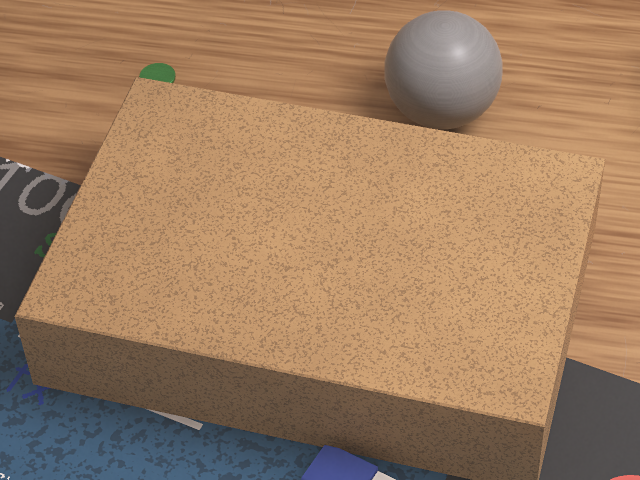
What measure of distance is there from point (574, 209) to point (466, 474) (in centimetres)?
12.3

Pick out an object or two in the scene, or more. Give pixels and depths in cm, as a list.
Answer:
- coin (158, 72): 82.9 cm
- box (320, 279): 67.5 cm

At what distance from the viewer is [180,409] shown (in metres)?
0.687

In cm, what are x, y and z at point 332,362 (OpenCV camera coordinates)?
(0.5, 4.8, 64.7)

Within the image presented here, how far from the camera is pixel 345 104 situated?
2.666 ft

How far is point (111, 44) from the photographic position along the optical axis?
847 mm

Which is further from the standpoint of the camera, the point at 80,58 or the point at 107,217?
the point at 80,58

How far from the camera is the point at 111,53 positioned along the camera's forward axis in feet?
2.764

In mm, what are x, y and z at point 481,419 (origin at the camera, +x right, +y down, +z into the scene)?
(62, 69, 633)

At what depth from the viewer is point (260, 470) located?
0.673m

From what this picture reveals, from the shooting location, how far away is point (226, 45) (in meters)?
0.844

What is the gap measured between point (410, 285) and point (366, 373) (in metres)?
0.048

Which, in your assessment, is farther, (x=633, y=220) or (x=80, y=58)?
(x=80, y=58)

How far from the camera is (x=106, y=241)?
693mm

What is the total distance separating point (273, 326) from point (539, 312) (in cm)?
10.8

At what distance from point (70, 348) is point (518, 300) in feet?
0.607

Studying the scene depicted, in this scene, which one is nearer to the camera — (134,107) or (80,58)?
(134,107)

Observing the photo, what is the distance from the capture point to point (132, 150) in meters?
0.727
